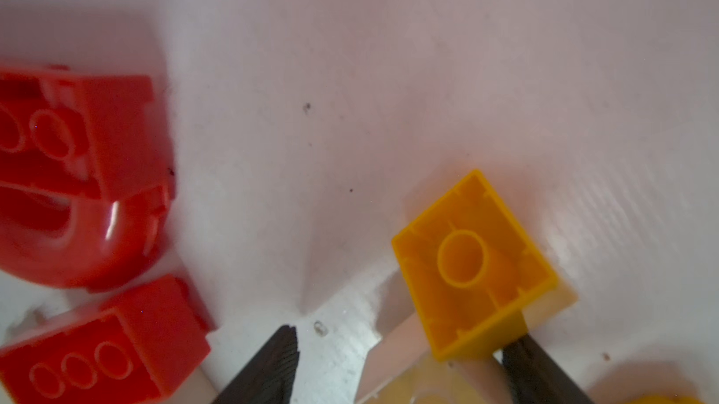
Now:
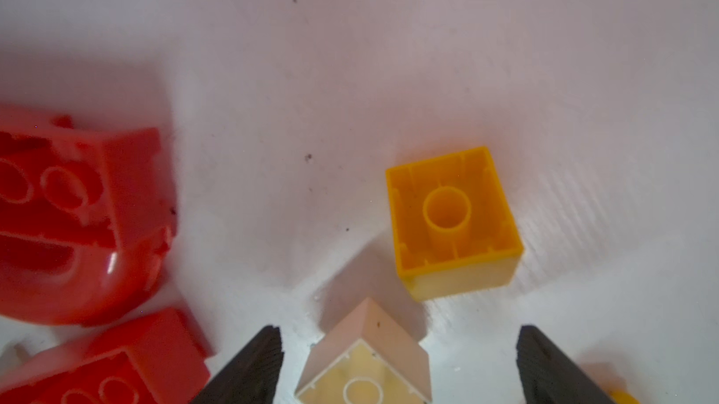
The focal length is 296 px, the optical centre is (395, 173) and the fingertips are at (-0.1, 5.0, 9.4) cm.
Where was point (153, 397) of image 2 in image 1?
[144, 366]
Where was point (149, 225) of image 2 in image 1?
[141, 181]
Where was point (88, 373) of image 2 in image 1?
[84, 336]
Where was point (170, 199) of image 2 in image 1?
[167, 158]
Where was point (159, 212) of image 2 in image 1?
[153, 168]
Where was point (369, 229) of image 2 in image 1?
[376, 195]
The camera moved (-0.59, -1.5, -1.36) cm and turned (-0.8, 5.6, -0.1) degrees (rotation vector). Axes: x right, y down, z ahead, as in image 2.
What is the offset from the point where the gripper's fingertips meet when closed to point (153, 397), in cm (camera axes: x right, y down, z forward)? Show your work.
Same point in image 1: (144, 366)
Lens distortion: small
Without the rotation = (144, 366) rotated by (0.8, -5.6, 0.1) degrees = (92, 378)
Disparity in x = 92 − 153 = -61 px
Pixels from centre = 92 − 395 = -303 px
Depth = (focal length × move right − pixels from centre × move ahead) ÷ disparity = (296 × (-0.59) − (-303) × (-1.36)) ÷ (-61) = (-174.64 − 412.08) ÷ (-61) = -586.72 ÷ (-61) = 9.6 cm
Right of the camera ≈ -7.9 cm
Down from the camera ≈ 6.9 cm
From the fingertips = (right, down, depth) − fingertips = (-7.9, 6.9, 9.6) − (-0.1, 5.0, 9.4) = (-7.8, 1.9, 0.2) cm
Would closing now pinch that exact spot? no
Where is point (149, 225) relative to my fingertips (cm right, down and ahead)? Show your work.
Same point in image 1: (141, 181)
Lens distortion: small
Without the rotation = (141, 181) rotated by (0.8, -5.6, 0.1) degrees = (86, 177)
Disparity in x = 86 − 149 = -63 px
Pixels from centre = 86 − 395 = -309 px
Depth = (focal length × move right − pixels from centre × move ahead) ÷ disparity = (296 × (-0.59) − (-309) × (-1.36)) ÷ (-63) = (-174.64 − 420.24) ÷ (-63) = -594.88 ÷ (-63) = 9.4 cm
Right of the camera = (x − centre x) × depth ÷ focal length = (149 − 395) × 9.4 ÷ 296 = -7.8 cm
Down from the camera = (y − centre y) × depth ÷ focal length = (225 − 173) × 9.4 ÷ 296 = 1.7 cm
From the fingertips = (right, down, depth) − fingertips = (-7.8, 1.7, 9.4) − (-0.1, 5.0, 9.4) = (-7.7, -3.3, 0.0) cm
Would closing now pinch that exact spot? no
